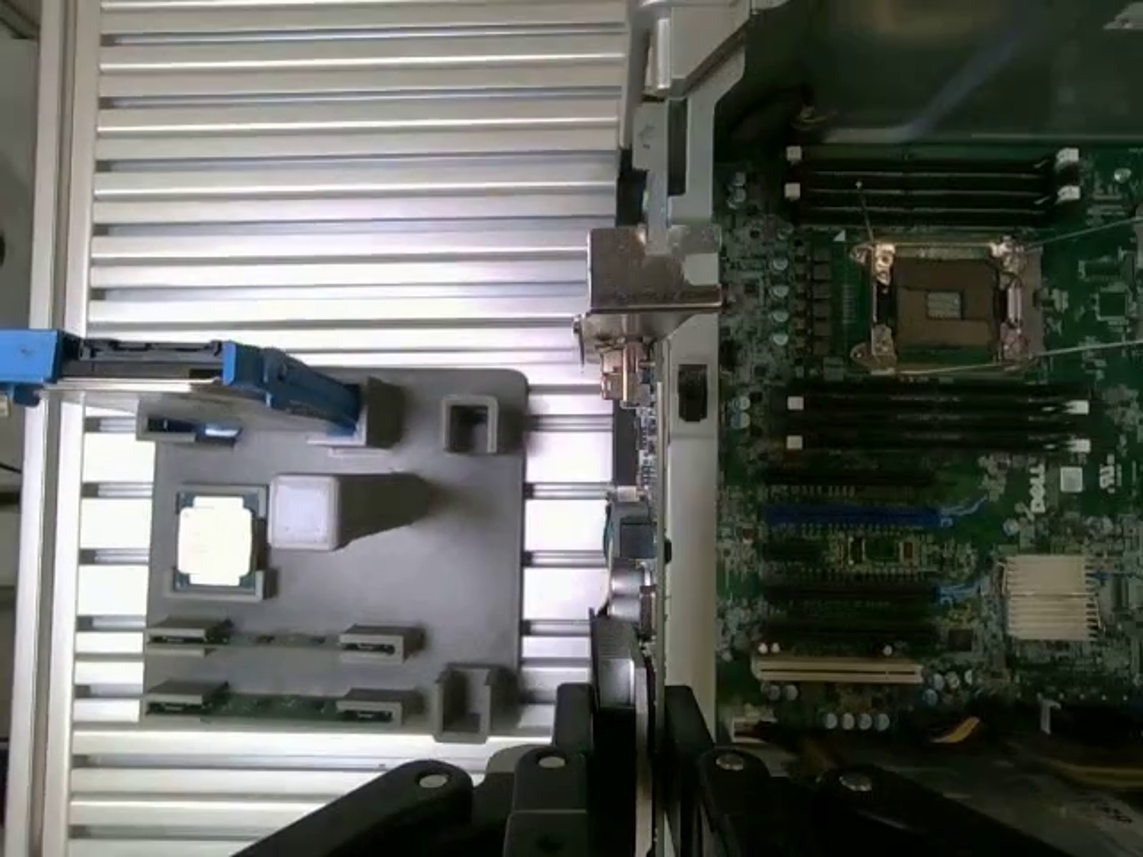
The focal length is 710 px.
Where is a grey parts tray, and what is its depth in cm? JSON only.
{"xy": [425, 588], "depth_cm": 40.3}
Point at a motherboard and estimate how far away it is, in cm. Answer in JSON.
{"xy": [931, 340], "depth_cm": 38.2}
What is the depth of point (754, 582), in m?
0.381
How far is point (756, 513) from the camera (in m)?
0.383
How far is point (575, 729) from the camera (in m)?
0.111
